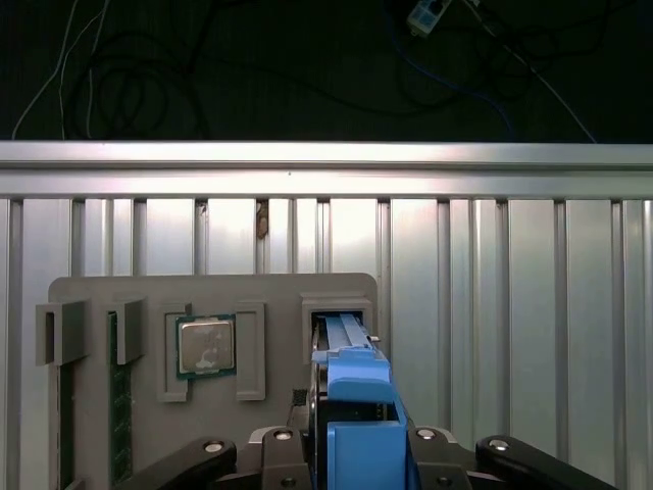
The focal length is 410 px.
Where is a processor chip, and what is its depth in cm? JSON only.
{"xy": [205, 337], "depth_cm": 24.4}
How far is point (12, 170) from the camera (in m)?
0.260
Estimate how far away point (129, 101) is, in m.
1.105
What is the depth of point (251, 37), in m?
1.111
